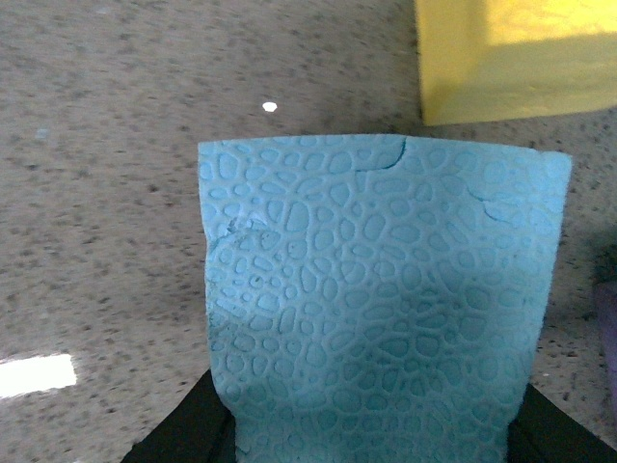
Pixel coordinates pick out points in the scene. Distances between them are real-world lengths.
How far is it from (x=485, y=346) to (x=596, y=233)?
0.087 meters

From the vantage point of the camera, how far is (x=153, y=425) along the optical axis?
0.139 m

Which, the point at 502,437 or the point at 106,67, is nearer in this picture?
the point at 502,437

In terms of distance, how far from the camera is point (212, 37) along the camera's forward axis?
12.9 cm

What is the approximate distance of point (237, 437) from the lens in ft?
0.229

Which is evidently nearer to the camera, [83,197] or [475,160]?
[475,160]

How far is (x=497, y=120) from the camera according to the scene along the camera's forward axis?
0.119 meters

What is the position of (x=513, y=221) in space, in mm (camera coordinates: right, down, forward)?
(33, -2, 62)

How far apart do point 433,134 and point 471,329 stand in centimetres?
7.9

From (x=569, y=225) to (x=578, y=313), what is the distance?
1.14 inches

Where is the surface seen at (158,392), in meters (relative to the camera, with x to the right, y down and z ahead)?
(-0.055, 0.057, 0.138)

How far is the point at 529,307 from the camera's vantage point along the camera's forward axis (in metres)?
0.064

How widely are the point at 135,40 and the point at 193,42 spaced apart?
2.1 cm

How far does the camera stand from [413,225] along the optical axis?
6.2 centimetres

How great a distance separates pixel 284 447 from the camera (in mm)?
69

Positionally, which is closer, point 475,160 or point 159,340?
point 475,160

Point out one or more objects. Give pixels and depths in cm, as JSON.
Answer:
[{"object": "yellow cube", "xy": [511, 58], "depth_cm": 7.0}]

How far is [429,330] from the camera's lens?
0.209ft
